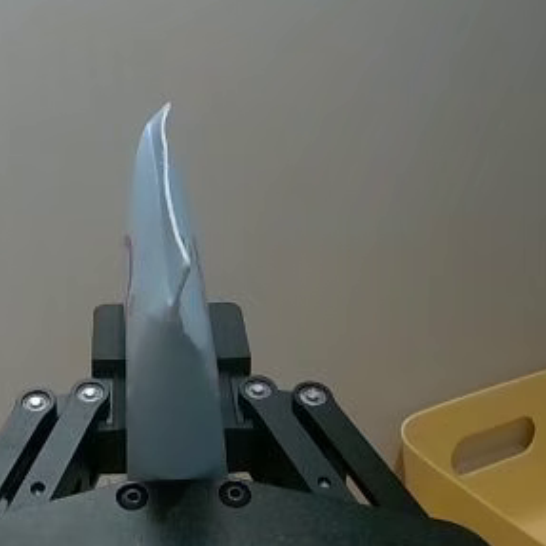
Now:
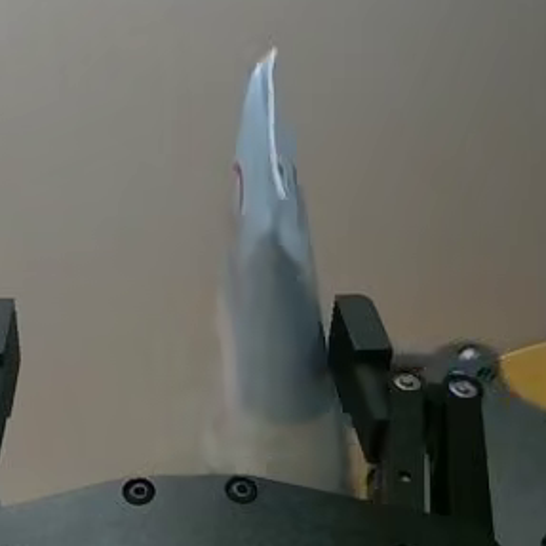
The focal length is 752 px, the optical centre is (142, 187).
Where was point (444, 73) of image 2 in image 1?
[472, 86]
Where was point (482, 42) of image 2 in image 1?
[511, 57]
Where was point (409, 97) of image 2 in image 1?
[437, 111]
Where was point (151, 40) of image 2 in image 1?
[181, 44]
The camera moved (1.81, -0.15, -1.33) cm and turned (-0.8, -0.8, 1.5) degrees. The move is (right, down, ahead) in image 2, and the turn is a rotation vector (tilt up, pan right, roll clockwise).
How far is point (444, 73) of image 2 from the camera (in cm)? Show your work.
Same point in image 1: (472, 86)
Lens distortion: small
With the camera's turn undone = (472, 86) rotated by (0.8, 0.8, -1.5) degrees = (482, 66)
Disparity in x = 482 − 444 = 38 px
Pixels from centre = 482 − 142 = 340 px
Depth = (focal length × move right − pixels from centre × move ahead) / disparity = (752 × 1.81 − 340 × (-1.33)) / 38 = (1361.12 − (-452.2)) / 38 = 1813.32 / 38 = 47.7 cm
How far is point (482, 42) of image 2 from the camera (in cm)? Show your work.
Same point in image 1: (511, 57)
Lens distortion: small
With the camera's turn undone = (511, 57) rotated by (0.8, 0.8, -1.5) degrees = (521, 35)
Disparity in x = 521 − 482 = 39 px
Pixels from centre = 521 − 142 = 379 px
Depth = (focal length × move right − pixels from centre × move ahead) / disparity = (752 × 1.81 − 379 × (-1.33)) / 39 = (1361.12 − (-504.07)) / 39 = 1865.19 / 39 = 47.8 cm
